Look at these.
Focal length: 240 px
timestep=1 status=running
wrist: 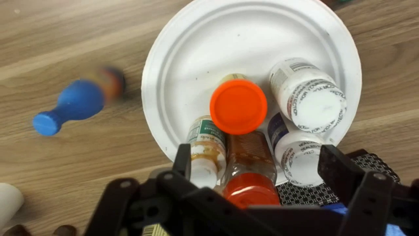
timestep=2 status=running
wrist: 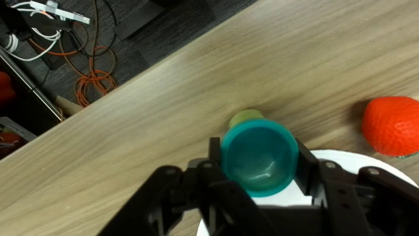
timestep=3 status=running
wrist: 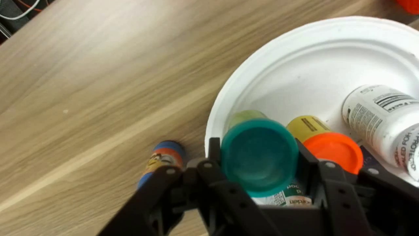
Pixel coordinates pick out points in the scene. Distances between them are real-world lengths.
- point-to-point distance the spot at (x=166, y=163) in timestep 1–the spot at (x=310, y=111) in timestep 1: 19.5 centimetres
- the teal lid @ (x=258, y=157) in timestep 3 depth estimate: 15.8 centimetres
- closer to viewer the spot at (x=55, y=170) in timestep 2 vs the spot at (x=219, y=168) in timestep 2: the spot at (x=219, y=168) in timestep 2
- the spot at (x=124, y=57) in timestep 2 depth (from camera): 126.6 centimetres
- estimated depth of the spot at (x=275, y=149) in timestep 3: 15.5 centimetres
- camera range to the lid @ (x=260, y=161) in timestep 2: 15.7 centimetres
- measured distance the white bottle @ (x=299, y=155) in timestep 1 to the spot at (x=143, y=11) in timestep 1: 19.5 centimetres
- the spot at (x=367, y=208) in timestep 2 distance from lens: 11.6 centimetres
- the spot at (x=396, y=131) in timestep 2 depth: 16.3 centimetres
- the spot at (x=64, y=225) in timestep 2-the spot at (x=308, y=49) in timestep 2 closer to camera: the spot at (x=308, y=49) in timestep 2
